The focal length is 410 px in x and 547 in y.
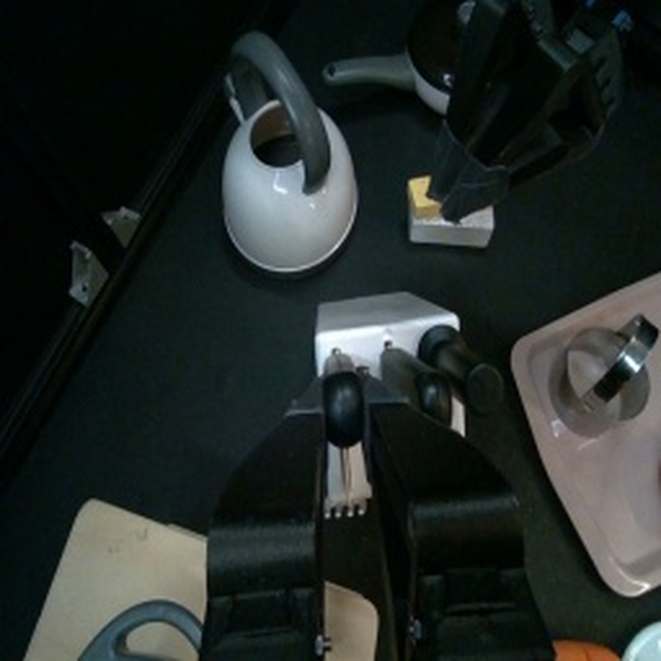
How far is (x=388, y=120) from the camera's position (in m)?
0.44

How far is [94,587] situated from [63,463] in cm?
17.0

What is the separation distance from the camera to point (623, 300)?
357mm

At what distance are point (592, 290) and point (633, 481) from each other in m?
0.13

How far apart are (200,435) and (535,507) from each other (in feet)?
0.89

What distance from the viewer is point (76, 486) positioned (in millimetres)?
323

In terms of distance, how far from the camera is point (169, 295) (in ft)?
1.23

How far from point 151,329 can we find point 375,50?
0.35m

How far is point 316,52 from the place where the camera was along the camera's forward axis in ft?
1.59

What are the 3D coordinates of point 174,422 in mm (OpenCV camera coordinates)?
(-132, 56, 337)

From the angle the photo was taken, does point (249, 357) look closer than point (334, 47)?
Yes

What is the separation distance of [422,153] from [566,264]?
163 millimetres

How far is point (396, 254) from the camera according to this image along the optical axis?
383 millimetres

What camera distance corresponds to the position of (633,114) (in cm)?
43.4

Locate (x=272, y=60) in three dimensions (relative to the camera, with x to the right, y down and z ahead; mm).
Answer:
(-43, -148, 291)

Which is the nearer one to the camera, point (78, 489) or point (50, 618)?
point (50, 618)

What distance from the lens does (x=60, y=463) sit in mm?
329

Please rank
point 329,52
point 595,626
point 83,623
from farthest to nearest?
point 329,52
point 595,626
point 83,623

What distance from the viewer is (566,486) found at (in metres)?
0.31

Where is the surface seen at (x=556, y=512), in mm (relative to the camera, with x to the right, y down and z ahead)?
(176, 105, 314)

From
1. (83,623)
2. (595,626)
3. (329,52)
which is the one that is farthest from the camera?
(329,52)

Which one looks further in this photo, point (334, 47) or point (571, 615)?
point (334, 47)

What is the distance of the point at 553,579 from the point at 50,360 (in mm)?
421
